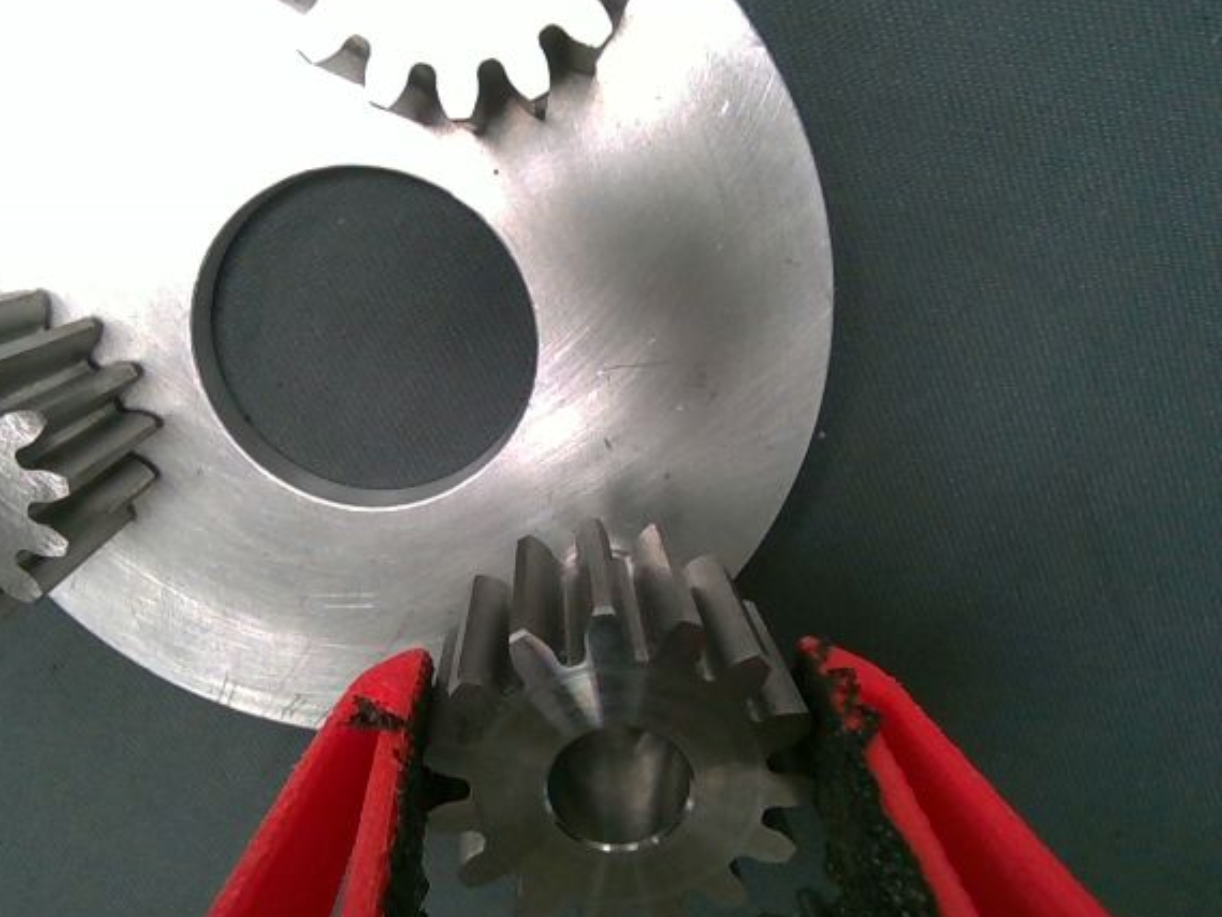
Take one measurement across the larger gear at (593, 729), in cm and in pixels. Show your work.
True size ≈ 3.6 cm
Endpoints: (437, 718), (790, 744)
Size in pixels = sqrt((790 - 437)^2 + (744 - 718)^2) = 354 px
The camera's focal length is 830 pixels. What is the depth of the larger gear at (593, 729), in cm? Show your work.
Distance = focal length * true size / size in pixels = 830 * 3.6 / 354 = 8.4 cm
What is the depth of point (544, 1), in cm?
8.3
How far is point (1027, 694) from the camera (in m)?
0.148
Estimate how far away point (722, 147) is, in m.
0.113
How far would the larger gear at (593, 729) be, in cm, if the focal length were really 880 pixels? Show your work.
Distance = focal length * true size / size in pixels = 880 * 3.6 / 354 = 8.9 cm
